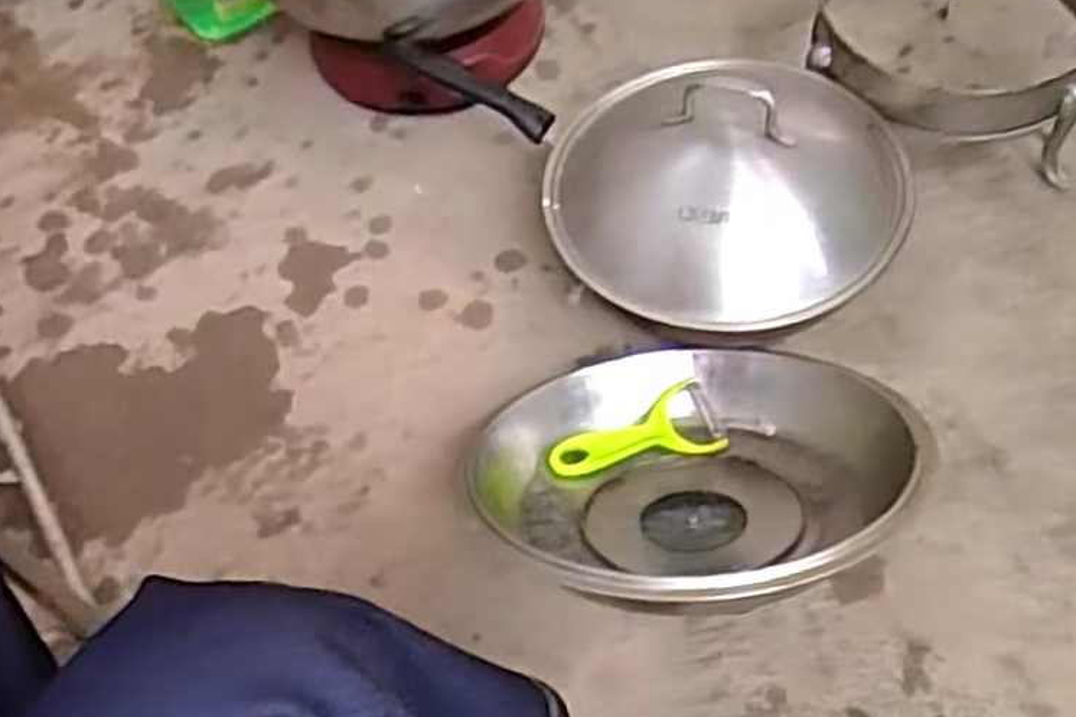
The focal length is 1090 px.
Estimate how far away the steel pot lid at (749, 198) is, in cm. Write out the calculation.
Edges: (540, 198), (914, 198)
Actual span ≈ 31.1 cm
Apparent span = 914 − 540 = 374 px
Distance from the camera = focal length × actual span / apparent span = 1090 × 31.1 / 374 = 90.6 cm
